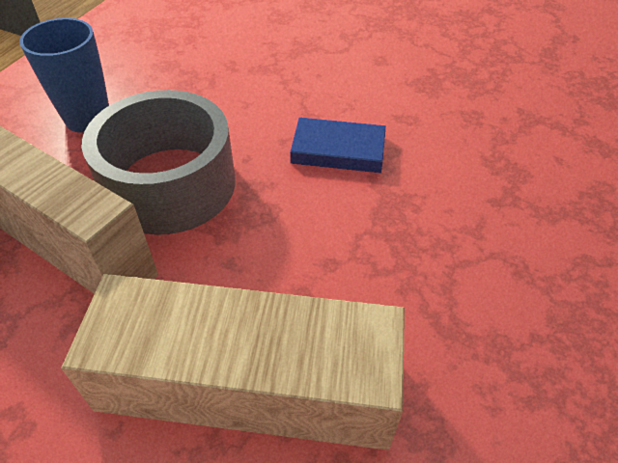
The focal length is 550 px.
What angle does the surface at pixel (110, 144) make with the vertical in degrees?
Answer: 0
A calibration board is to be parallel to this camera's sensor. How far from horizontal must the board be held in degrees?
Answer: 40
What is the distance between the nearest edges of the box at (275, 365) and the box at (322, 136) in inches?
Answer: 5.8
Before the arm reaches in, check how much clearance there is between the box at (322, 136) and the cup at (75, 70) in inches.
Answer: 5.9
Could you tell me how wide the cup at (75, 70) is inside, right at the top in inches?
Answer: 1.8
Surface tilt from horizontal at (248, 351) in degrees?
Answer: 0
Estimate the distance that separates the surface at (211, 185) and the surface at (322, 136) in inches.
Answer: 4.0
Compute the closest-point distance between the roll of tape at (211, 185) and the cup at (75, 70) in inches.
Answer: 1.5
